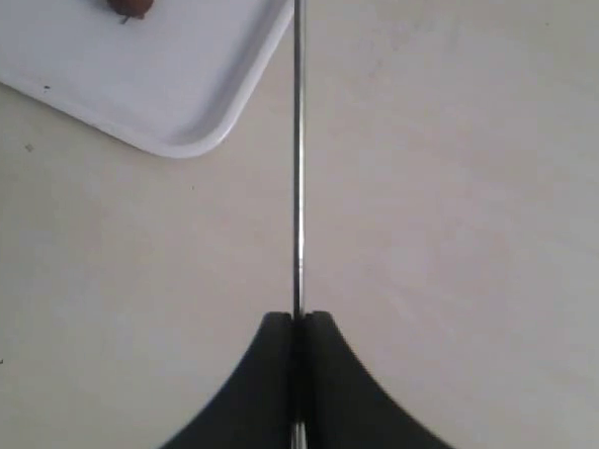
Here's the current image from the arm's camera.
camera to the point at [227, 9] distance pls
27.0 centimeters
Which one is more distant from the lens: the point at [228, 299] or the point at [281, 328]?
the point at [228, 299]
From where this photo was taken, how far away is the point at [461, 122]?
25.6 centimeters
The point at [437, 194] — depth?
24.9 centimeters
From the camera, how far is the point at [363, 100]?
26.0 centimeters
